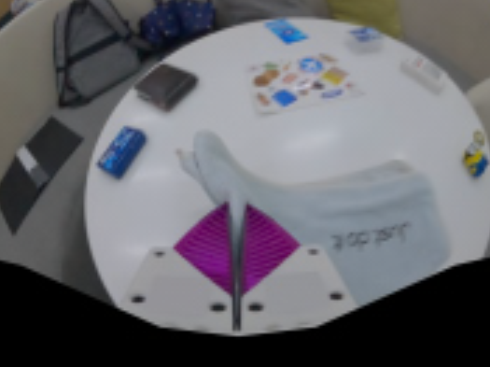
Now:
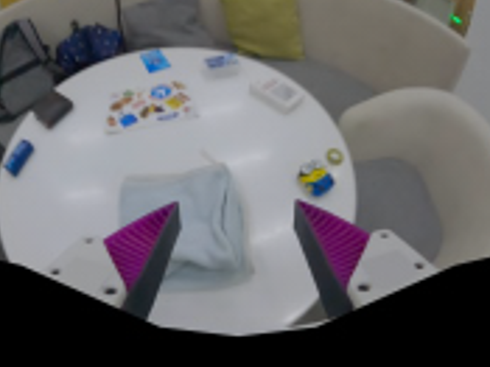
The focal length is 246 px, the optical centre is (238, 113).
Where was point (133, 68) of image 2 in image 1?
[261, 38]
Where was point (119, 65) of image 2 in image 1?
[242, 36]
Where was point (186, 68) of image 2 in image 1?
[326, 40]
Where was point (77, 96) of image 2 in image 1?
[199, 70]
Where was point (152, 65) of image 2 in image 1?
[285, 36]
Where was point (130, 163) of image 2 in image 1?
[306, 151]
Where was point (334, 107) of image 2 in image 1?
hidden
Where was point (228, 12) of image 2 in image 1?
out of view
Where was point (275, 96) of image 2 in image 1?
[427, 75]
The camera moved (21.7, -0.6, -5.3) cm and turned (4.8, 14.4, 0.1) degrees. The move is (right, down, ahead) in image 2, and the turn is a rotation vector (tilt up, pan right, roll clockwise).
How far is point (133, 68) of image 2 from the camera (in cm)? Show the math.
In image 1: (261, 38)
Lens distortion: too large to triangulate
Depth ≈ 66.8 cm
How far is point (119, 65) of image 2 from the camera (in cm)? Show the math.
In image 1: (242, 36)
Lens distortion: too large to triangulate
Depth ≈ 67.9 cm
